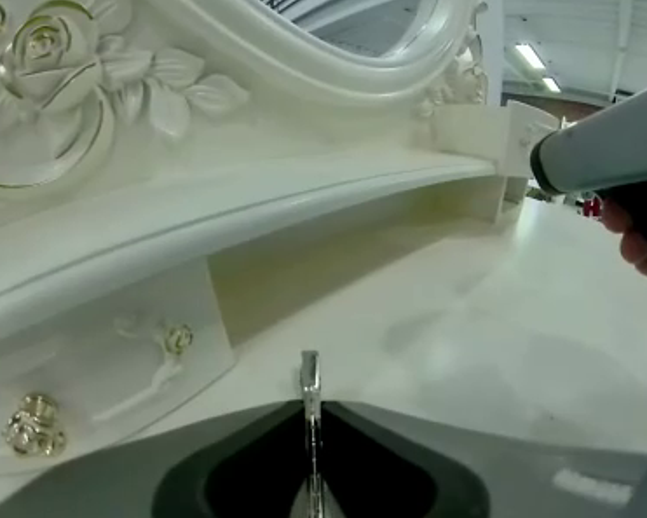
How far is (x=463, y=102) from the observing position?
0.35m

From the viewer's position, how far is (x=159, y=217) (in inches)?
3.03

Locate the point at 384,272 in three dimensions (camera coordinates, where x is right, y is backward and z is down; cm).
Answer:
(5.2, -22.3, 1.2)

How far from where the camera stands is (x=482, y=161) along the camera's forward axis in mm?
246

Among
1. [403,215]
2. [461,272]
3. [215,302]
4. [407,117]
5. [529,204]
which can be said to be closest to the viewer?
[215,302]

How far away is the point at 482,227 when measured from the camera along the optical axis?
12.79 inches

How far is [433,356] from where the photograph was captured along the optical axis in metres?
0.14

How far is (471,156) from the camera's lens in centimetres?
27.1

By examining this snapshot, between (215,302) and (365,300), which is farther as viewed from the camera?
(365,300)

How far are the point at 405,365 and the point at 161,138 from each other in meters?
0.21

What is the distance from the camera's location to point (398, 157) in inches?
9.37

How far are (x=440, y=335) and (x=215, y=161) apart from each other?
203mm

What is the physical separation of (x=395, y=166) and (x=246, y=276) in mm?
142

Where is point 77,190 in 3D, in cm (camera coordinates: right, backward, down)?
(-15.9, -13.0, -4.7)

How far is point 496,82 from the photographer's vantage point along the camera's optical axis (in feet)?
1.77

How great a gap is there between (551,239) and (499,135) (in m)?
0.17

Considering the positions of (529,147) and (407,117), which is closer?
(529,147)

